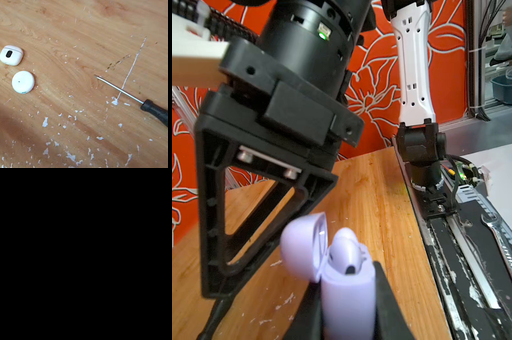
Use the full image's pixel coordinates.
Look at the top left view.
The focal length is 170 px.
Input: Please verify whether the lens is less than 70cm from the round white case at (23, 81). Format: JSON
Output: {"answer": true}
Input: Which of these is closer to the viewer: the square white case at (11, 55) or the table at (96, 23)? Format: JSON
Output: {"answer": "square white case"}
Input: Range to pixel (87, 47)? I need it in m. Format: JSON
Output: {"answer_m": 0.432}
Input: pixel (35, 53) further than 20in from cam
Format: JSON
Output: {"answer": false}
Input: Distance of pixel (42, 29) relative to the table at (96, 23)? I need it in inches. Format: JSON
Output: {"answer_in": 5.2}
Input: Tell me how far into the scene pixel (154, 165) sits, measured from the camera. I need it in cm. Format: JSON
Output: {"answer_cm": 32.7}
